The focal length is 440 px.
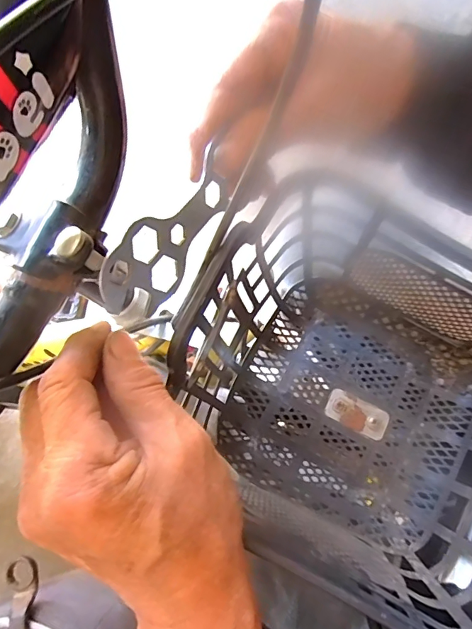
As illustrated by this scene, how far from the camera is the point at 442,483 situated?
0.314 metres

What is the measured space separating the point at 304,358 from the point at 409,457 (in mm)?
108

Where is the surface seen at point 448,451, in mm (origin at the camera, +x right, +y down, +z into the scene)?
(156, 100, 321)

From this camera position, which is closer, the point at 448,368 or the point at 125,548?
the point at 125,548

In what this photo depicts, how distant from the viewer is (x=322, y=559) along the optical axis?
0.744ft

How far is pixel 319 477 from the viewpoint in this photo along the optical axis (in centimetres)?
33.2

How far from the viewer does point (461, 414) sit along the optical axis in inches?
12.79

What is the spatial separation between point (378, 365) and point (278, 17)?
0.250m

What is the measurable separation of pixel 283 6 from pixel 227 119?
0.184ft

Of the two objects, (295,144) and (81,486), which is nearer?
(81,486)

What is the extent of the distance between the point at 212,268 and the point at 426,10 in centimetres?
135.5

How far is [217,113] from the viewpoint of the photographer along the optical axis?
20.8cm

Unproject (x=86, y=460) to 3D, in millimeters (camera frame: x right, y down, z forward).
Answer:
(-52, 51, 151)

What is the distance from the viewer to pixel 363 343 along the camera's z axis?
354 millimetres

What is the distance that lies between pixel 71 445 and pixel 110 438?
14 mm

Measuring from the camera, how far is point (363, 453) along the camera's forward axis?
33.3 cm

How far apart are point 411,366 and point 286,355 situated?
0.099 metres

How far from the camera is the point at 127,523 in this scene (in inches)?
6.02

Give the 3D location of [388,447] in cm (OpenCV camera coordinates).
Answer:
(11.6, 10.1, 33.3)

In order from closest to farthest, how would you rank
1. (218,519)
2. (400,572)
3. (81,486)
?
(81,486) < (218,519) < (400,572)

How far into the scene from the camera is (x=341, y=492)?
1.078 feet

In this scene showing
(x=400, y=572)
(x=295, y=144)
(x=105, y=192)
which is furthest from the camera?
(x=400, y=572)

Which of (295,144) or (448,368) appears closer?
(295,144)
